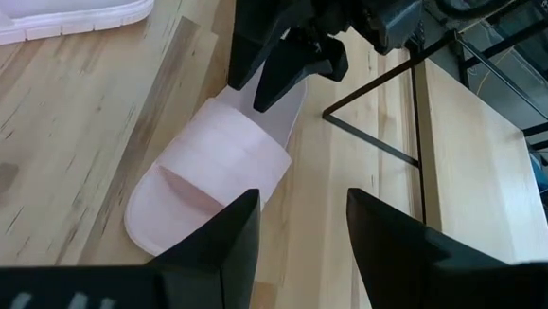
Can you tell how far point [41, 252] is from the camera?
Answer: 0.211 m.
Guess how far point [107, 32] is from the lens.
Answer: 0.284 m.
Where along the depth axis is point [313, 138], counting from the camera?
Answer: 0.384 m.
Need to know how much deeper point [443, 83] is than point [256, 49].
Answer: 0.082 m.
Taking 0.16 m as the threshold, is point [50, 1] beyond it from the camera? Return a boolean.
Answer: True
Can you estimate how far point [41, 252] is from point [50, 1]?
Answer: 0.191 m.
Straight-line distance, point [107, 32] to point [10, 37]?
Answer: 0.072 m.
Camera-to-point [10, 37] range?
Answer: 0.233 m.
